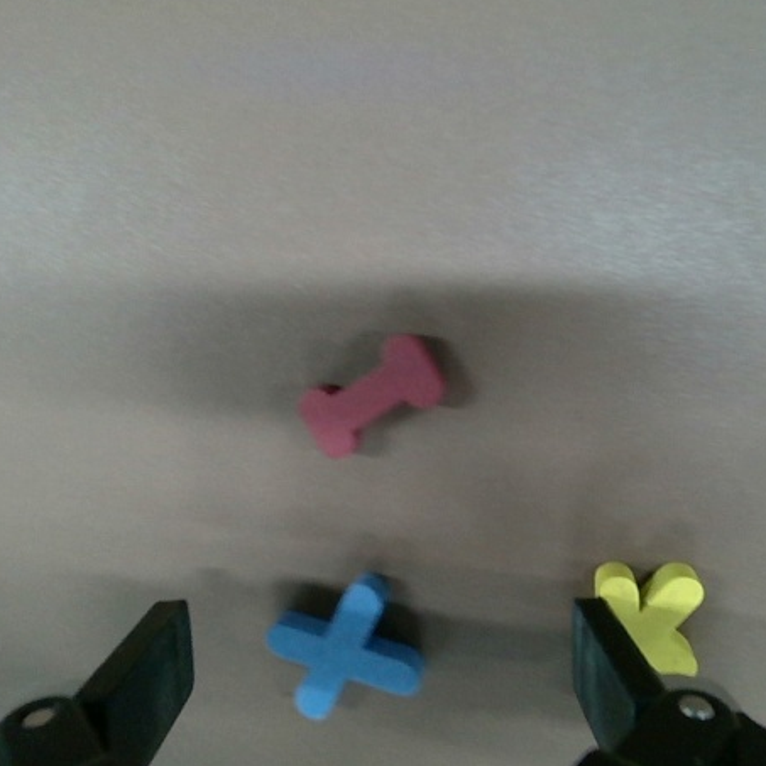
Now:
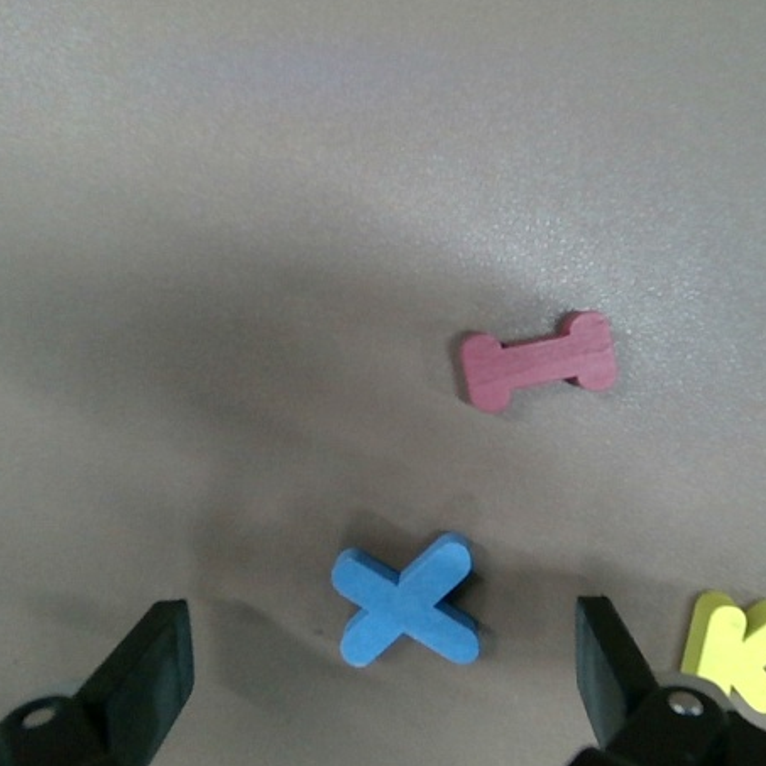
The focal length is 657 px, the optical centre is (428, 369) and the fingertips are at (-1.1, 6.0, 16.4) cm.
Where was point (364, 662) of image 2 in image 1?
[323, 714]
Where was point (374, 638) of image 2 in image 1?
[323, 690]
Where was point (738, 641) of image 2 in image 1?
[636, 612]
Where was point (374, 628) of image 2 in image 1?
[320, 681]
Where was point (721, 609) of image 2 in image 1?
[611, 580]
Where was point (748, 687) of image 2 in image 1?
[658, 657]
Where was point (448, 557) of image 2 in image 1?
[359, 600]
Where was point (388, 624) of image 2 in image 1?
[330, 675]
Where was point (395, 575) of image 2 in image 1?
[321, 629]
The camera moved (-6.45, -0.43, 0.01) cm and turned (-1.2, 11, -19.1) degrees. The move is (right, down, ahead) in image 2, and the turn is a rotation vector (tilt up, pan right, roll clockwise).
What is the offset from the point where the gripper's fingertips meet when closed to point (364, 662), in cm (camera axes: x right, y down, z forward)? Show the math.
In image 1: (323, 714)
Lens distortion: small
Without the rotation = (323, 714) rotated by (1.2, -11, 19.1) degrees = (78, 642)
Shift in x = 78 − 364 = -286 px
Pixels from centre = 78 − 428 = -350 px
Depth = (focal length × move right − pixels from centre × move ahead) ÷ shift = (657 × (-6.45) − (-350) × 0.01) ÷ (-286) = (-4237.65 − (-3.5)) ÷ (-286) = -4234.15 ÷ (-286) = 14.8 cm
Right of the camera = (x − centre x) × depth ÷ focal length = (364 − 428) × 14.8 ÷ 657 = -1.4 cm
Down from the camera = (y − centre y) × depth ÷ focal length = (662 − 369) × 14.8 ÷ 657 = 6.6 cm
From the fingertips = (right, down, depth) − fingertips = (-1.4, 6.6, 14.8) − (-1.1, 6.0, 16.4) = (-0.3, 0.6, -1.6) cm
Between the fingers? yes
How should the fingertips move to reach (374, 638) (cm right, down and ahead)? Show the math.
In image 1: (323, 690)
Lens distortion: small
Without the rotation = (323, 690) rotated by (1.2, -11, 19.1) degrees = (86, 618)
Shift in x = 86 − 374 = -288 px
Pixels from centre = 86 − 428 = -342 px
Depth = (focal length × move right − pixels from centre × move ahead) ÷ shift = (657 × (-6.45) − (-342) × 0.01) ÷ (-288) = (-4237.65 − (-3.42)) ÷ (-288) = -4234.23 ÷ (-288) = 14.7 cm
Right of the camera = (x − centre x) × depth ÷ focal length = (374 − 428) × 14.7 ÷ 657 = -1.2 cm
Down from the camera = (y − centre y) × depth ÷ focal length = (638 − 369) × 14.7 ÷ 657 = 6.0 cm
From the fingertips = (right, down, depth) − fingertips = (-1.2, 6.0, 14.7) − (-1.1, 6.0, 16.4) = (-0.1, 0.0, -1.7) cm
Between the fingers? yes
